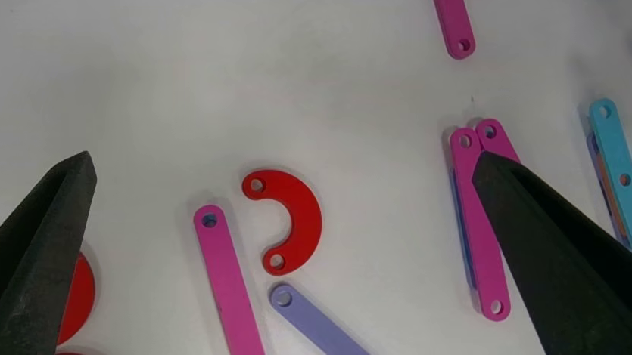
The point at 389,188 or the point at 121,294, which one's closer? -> The point at 121,294.
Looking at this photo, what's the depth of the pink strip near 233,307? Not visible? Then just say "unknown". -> 11.6 inches.
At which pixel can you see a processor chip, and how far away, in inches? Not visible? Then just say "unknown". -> unknown
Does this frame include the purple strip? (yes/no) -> Yes.
